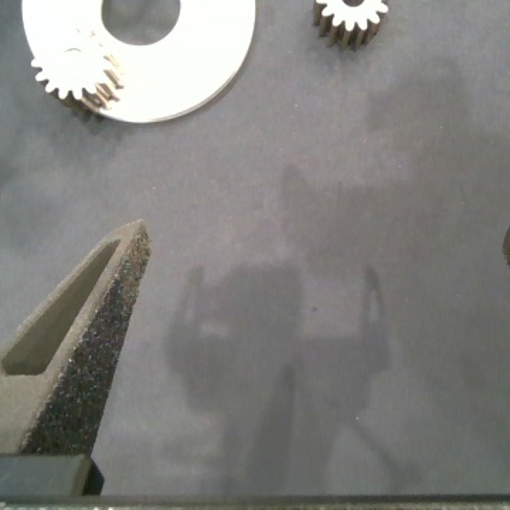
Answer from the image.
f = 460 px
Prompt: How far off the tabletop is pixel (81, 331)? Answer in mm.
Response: 194mm

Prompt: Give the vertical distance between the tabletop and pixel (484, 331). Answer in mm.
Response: 0mm

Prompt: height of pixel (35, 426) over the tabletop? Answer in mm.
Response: 209mm

